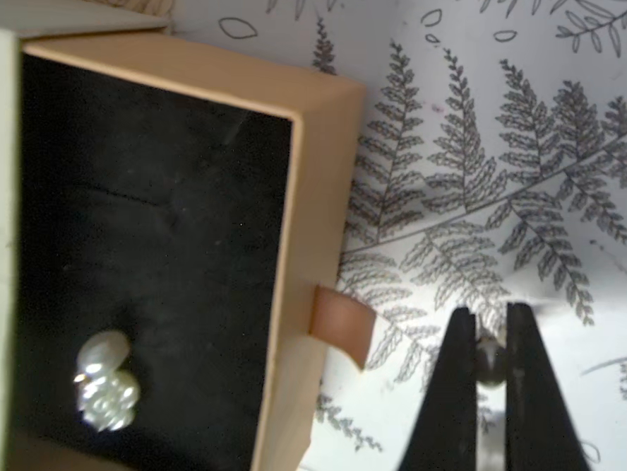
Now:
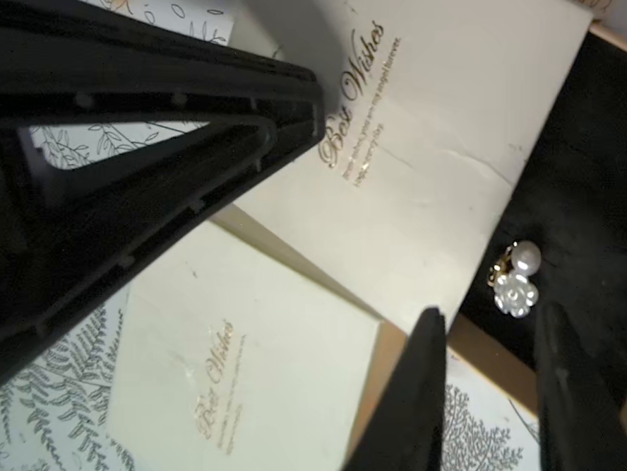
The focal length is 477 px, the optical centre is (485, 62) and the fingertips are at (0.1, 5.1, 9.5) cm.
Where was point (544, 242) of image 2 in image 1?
[134, 323]
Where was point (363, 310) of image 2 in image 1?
out of view
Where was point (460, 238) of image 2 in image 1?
out of view
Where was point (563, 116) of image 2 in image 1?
[99, 165]
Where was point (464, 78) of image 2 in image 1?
out of view
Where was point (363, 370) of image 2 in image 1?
out of view
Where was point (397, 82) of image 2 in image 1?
out of view
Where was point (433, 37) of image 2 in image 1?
out of view
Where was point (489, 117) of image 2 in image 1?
out of view
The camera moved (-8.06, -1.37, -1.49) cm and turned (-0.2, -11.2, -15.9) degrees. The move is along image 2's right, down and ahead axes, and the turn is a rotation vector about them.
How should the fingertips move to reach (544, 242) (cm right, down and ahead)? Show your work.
In image 1: (134, 323)
Lens distortion: small
Without the rotation = (134, 323) rotated by (0.2, 11.2, 15.9) degrees = (212, 208)
Disparity in x = 212 - 544 = -332 px
Pixels from centre = 212 - 485 = -273 px
Depth = (focal length * move right - pixels from centre * move ahead) / disparity = (477 * (-8.06) - (-273) * (-1.49)) / (-332) = (-3844.62 - 406.77) / (-332) = -4251.39 / (-332) = 12.8 cm
Right of the camera ~ 1.6 cm
Down from the camera ~ 4.5 cm
From the fingertips = (right, down, depth) - fingertips = (1.6, 4.5, 12.8) - (0.1, 5.1, 9.5) = (1.5, -0.6, 3.3) cm
Between the fingers? no
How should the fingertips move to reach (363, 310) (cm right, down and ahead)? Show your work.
In image 1: out of view, so can't triangulate
Estimated depth ~ 13.1 cm
Right of the camera ~ -3.4 cm
Down from the camera ~ 6.3 cm
From the fingertips = (right, down, depth) - fingertips = (-3.4, 6.3, 13.1) - (0.1, 5.1, 9.5) = (-3.5, 1.2, 3.6) cm
Between the fingers? no
